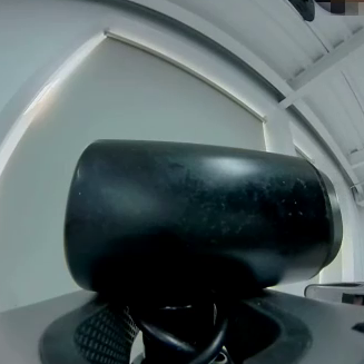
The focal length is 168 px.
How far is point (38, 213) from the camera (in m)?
0.536
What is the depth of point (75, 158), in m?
0.654
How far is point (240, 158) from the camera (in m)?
0.084
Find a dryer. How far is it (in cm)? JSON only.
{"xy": [199, 215], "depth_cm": 7.2}
